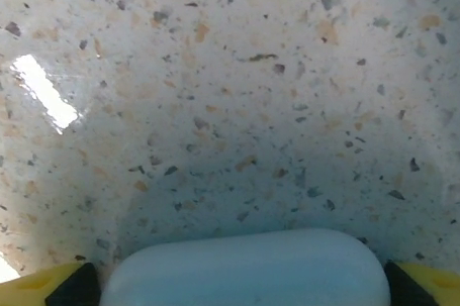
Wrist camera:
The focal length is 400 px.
the white charging case at (244,305) fingertip range ... 2.0 cm.
